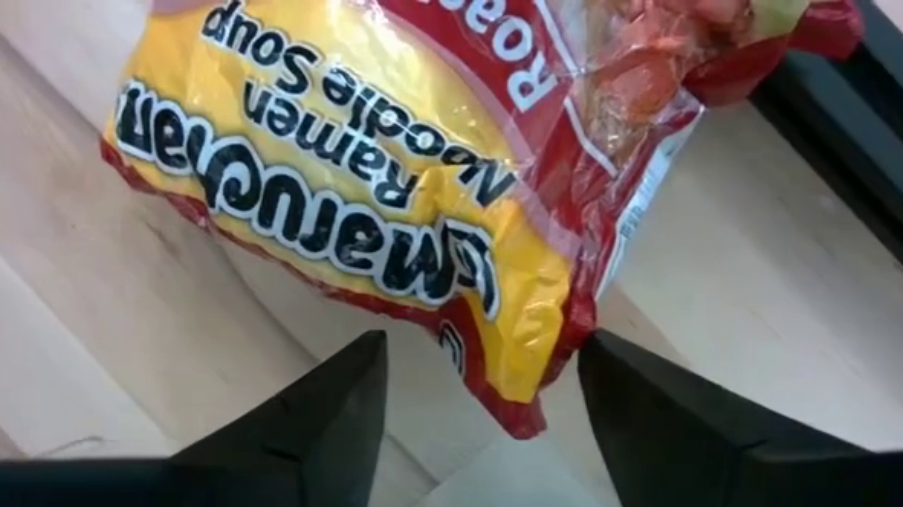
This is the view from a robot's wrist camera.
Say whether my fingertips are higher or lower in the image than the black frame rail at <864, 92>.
In the image, the fingertips appear lower than the black frame rail at <864, 92>.

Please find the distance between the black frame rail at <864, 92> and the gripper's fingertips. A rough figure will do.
It measures 9 centimetres.

